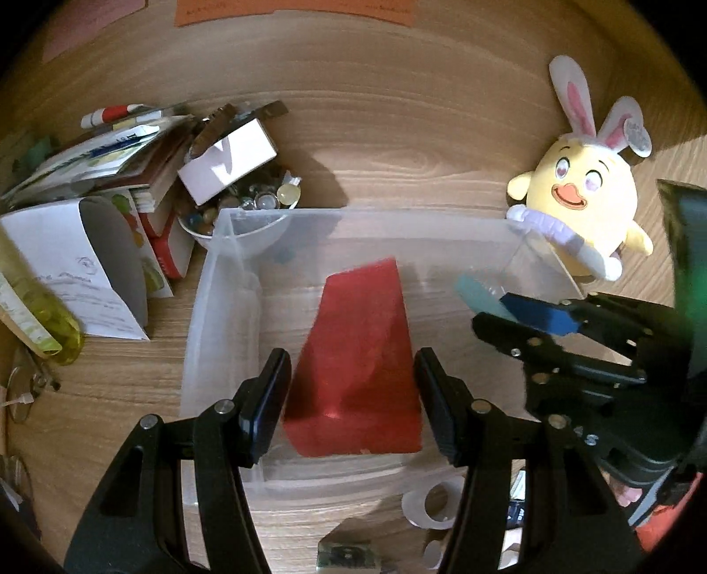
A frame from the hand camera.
Which one's nearer, pixel (487, 96) or pixel (130, 251)?
Pixel (130, 251).

I'd like to know the distance between pixel (166, 330) and pixel (487, 96).
38.5 centimetres.

what is distance of pixel (166, 330) to the camera
17.9 centimetres.

What's the depth of pixel (294, 117) in this frame?
21.2 centimetres.

